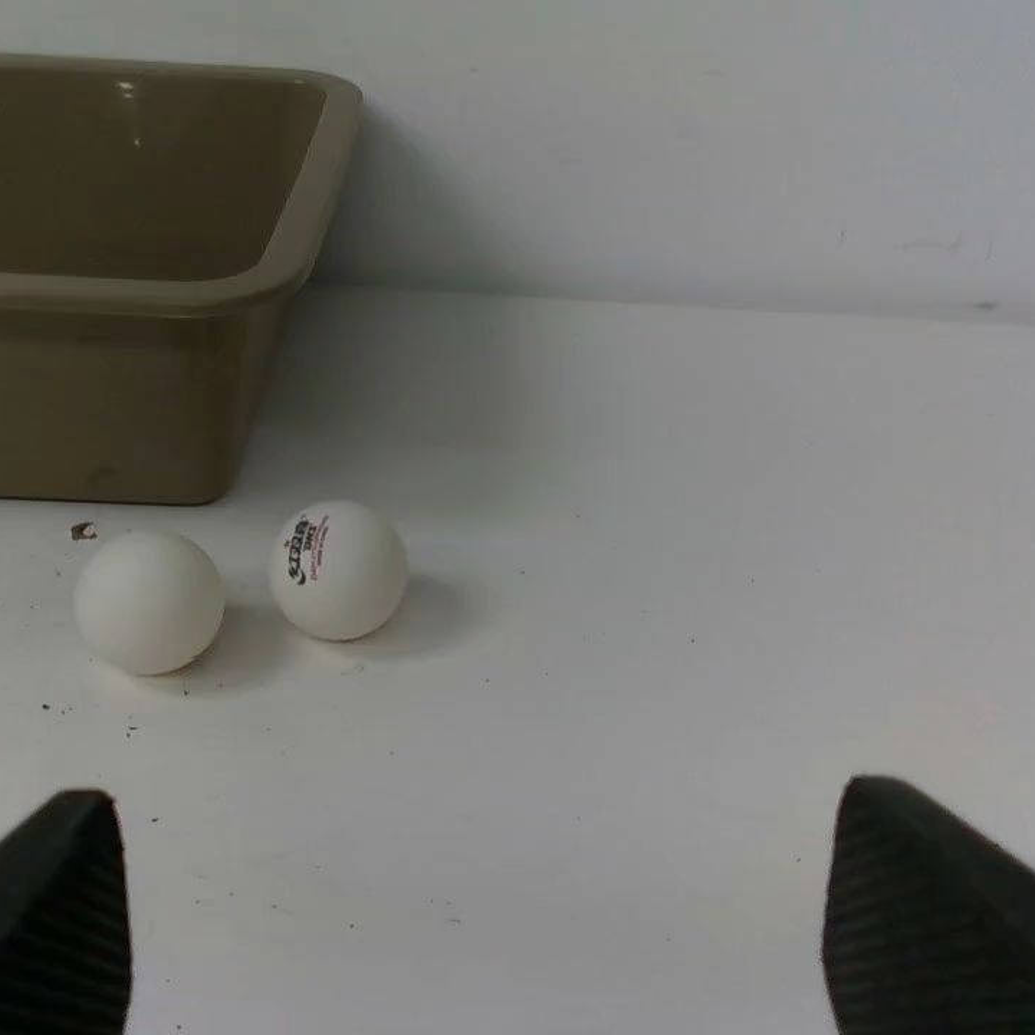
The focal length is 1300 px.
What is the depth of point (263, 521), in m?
0.439
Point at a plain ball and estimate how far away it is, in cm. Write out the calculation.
Position in the image: (151, 587)
Endpoints: (75, 603), (224, 603)
Span in pixels = 224 - 75 = 149 px
True span ≈ 4.0 cm
Depth = focal length · true span / span in pixels = 1300 · 4.0 / 149 = 34.9 cm
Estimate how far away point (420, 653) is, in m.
0.385
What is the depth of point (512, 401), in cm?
51.0
